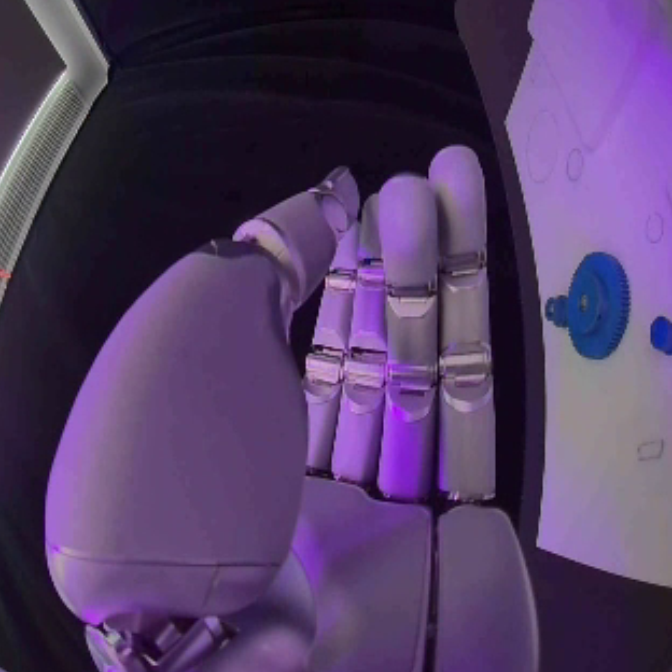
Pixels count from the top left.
For this image, determine the depth of the spot at (358,59).
A) 149.3 centimeters
B) 318.3 centimeters
C) 70.1 centimeters
C
For this image, determine the depth of the spot at (39,98).
A) 68.8 centimeters
B) 135.5 centimeters
C) 190.0 centimeters
D) 96.6 centimeters
A
For this image, determine the depth of the spot at (179,149).
A) 40.2 centimeters
B) 71.9 centimeters
C) 229.9 centimeters
D) 128.6 centimeters
B
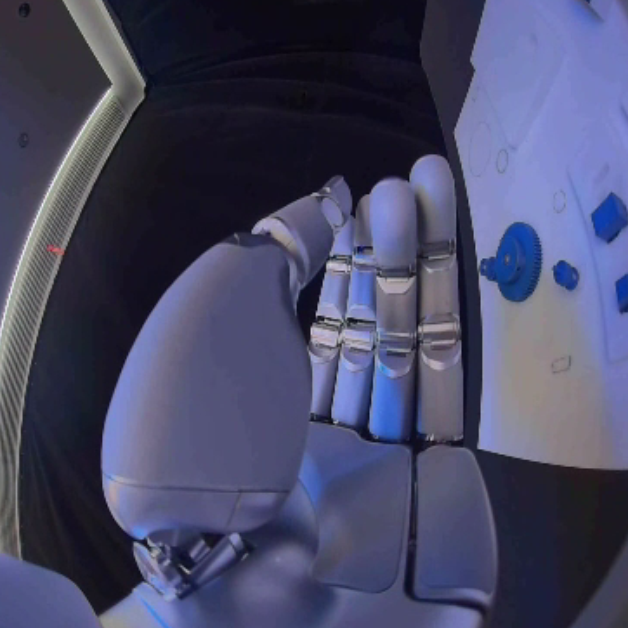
For this image, determine the depth of the spot at (474,342).
A) 13.9 centimeters
B) 26.4 centimeters
B
For this image, determine the depth of the spot at (221,214).
A) 65.0 centimeters
B) 34.7 centimeters
A
For this image, determine the depth of the spot at (141,56).
A) 62.6 centimeters
B) 91.4 centimeters
B
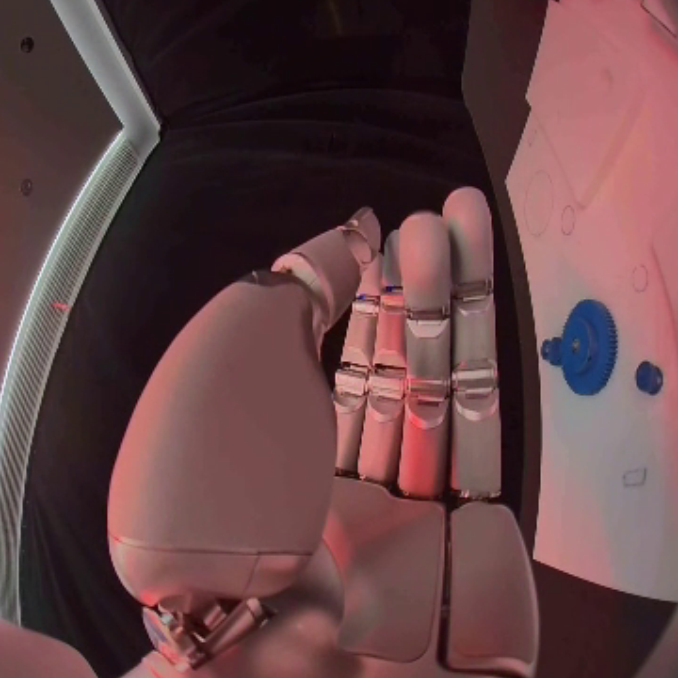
For this image, determine the depth of the spot at (253,125).
A) 39.9 centimeters
B) 60.1 centimeters
C) 136.5 centimeters
D) 90.6 centimeters
D
For this image, determine the depth of the spot at (343,187).
A) 34.8 centimeters
B) 132.8 centimeters
C) 68.0 centimeters
C
For this image, determine the depth of the spot at (176,155).
A) 50.3 centimeters
B) 199.0 centimeters
C) 25.3 centimeters
D) 100.1 centimeters
D
